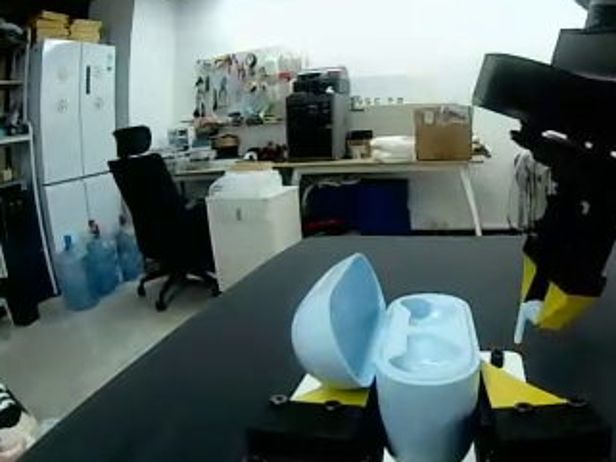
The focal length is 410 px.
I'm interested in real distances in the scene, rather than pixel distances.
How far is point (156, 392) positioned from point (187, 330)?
111 mm

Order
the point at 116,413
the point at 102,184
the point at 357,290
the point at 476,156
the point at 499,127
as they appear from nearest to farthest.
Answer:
the point at 357,290 < the point at 116,413 < the point at 476,156 < the point at 499,127 < the point at 102,184

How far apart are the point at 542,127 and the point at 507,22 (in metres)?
3.059

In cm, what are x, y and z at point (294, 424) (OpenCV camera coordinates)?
(-0.5, 4.1, 8.1)

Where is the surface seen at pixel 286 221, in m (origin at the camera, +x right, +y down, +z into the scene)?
(-0.126, -0.055, 2.396)

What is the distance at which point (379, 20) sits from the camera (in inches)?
112.31

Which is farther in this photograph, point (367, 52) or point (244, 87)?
point (244, 87)

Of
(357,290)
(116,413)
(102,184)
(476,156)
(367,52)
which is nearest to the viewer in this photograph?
(357,290)

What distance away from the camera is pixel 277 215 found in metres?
2.281

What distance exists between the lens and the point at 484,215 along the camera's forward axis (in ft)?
9.358

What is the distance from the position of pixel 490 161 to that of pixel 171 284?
94.86 inches

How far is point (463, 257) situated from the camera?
53.0cm

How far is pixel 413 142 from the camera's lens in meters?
2.435

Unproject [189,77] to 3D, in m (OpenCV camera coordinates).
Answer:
(-1.238, -1.426, 3.648)

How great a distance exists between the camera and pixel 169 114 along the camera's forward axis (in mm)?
3713

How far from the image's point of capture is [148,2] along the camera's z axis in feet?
10.558

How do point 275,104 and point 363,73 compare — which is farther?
point 275,104

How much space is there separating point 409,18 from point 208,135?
6.605 ft

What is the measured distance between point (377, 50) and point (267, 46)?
3.235 ft

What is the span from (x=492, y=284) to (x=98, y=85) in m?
3.533

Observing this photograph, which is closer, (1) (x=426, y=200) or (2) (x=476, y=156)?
(2) (x=476, y=156)

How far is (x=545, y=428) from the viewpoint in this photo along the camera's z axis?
0.065 meters

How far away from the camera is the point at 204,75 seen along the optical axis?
356.9 centimetres
